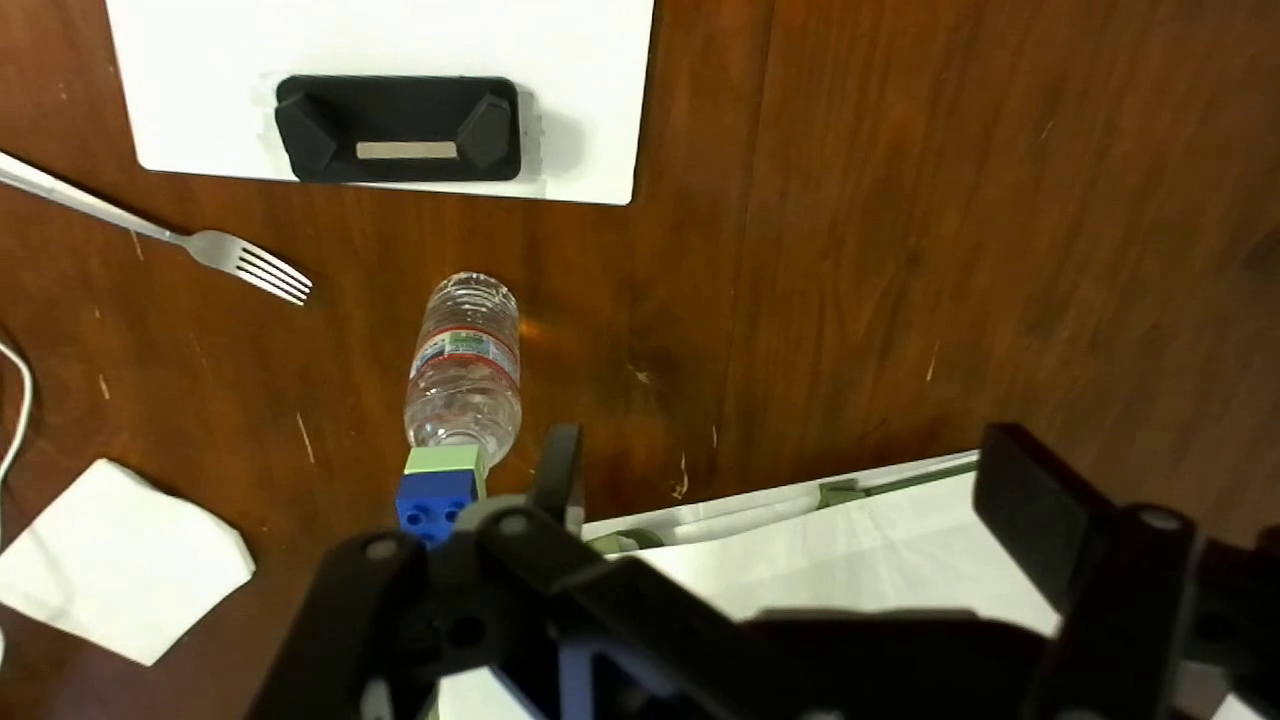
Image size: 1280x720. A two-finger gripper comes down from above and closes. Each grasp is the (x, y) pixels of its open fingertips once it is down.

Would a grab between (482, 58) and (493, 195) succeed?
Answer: No

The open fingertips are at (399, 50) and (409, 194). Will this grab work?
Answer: Yes

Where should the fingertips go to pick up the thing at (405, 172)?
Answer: [[397, 55], [415, 192]]

